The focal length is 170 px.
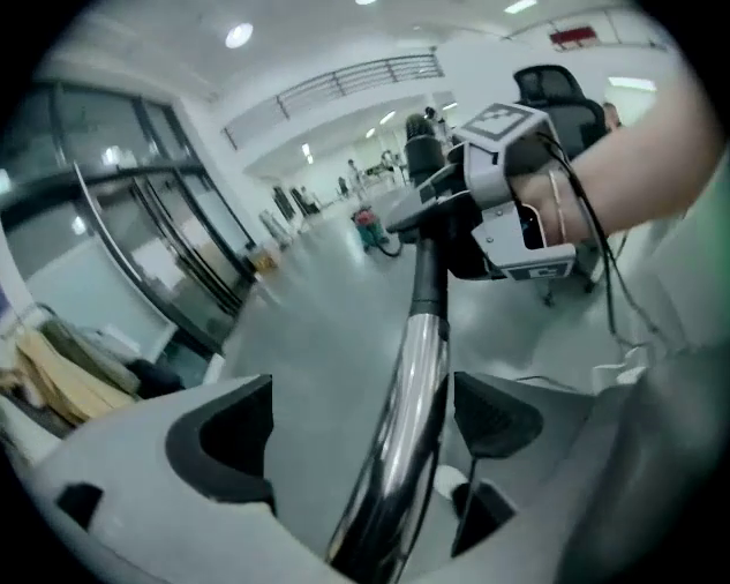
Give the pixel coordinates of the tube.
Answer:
[416,377]

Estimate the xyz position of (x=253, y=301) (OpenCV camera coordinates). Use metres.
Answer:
(-1.730, 0.153, 2.427)

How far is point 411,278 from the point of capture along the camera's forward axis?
4.879 ft

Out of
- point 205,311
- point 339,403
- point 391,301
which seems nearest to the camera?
point 339,403

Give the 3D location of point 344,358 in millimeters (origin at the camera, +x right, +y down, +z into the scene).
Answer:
(-141, 452, 1137)

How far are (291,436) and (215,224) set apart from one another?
3.42 metres

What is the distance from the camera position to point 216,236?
2286 millimetres

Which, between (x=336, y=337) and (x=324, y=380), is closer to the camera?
(x=324, y=380)

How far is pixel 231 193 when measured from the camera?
8.963 feet

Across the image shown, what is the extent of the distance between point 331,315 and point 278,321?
684 millimetres

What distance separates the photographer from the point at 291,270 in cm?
276.2

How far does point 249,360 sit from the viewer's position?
1.44 metres

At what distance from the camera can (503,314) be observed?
35.93 inches

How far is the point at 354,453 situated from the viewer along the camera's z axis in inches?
26.80

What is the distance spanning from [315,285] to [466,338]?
66.03 inches

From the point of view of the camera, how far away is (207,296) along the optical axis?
5.950ft

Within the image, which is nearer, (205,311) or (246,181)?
(205,311)

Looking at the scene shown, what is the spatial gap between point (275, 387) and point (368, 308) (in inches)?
37.36
